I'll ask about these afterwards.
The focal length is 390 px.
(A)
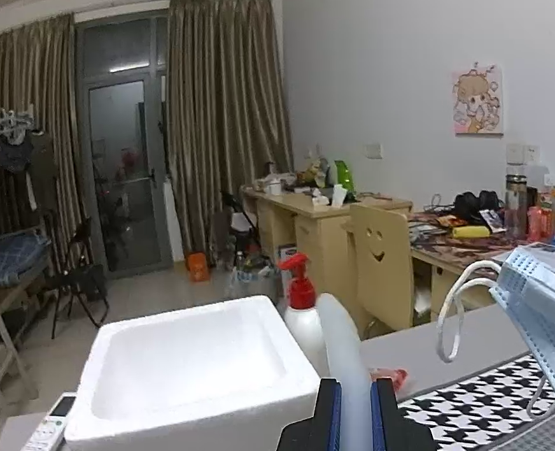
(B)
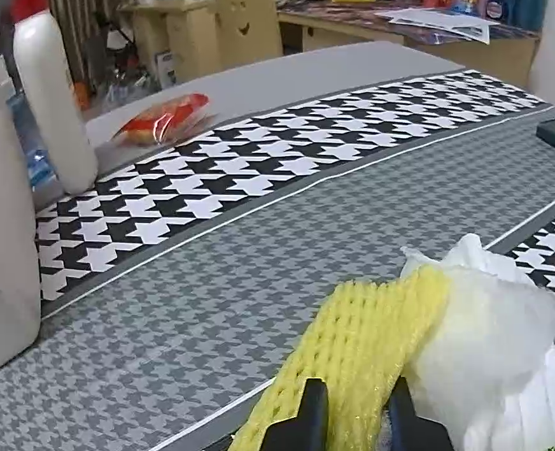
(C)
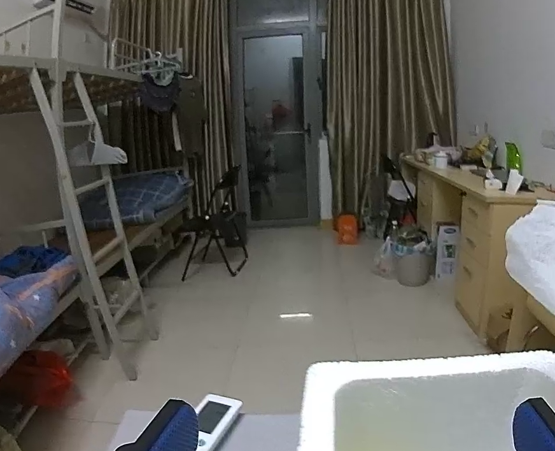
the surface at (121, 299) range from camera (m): 1.94
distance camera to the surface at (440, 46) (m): 3.22
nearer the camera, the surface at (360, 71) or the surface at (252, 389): surface at (252, 389)
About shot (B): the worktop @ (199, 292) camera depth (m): 0.19
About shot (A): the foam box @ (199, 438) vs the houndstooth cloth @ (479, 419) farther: houndstooth cloth
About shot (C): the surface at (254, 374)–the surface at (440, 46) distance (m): 3.26
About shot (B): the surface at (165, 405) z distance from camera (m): 0.14
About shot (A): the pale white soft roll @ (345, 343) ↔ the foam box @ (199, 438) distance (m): 0.13
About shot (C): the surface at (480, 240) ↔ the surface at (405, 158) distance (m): 1.59
